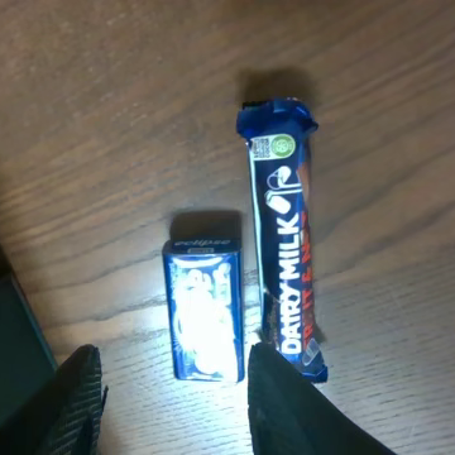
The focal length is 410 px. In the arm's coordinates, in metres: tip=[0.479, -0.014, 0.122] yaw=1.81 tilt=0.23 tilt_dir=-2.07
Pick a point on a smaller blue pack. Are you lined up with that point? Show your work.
Smaller blue pack: pixel (202, 260)
Spot straight below the gripper: (212, 226)
Error right in the picture ≈ -0.003 m
Error up in the picture ≈ -0.012 m
Picture right, in the arm's axes = (cos(yaw), sin(yaw)) = (cos(1.81), sin(1.81)) = (-0.237, 0.972)
Picture up, in the arm's axes = (-sin(yaw), cos(yaw)) = (-0.972, -0.237)
Move = error right * picture right + error up * picture up = -0.003 * (-0.237, 0.972) + (-0.012) * (-0.972, -0.237) = (0.012, 0.000) m
Goal = tip + move = (0.479, -0.014) + (0.012, 0.000) = (0.491, -0.014) m
Distance to move = sqrt(0.012^2 + 0.000^2) = 0.012 m
Lined up (within 0.02 m)? 0.012 < 0.02, so yes
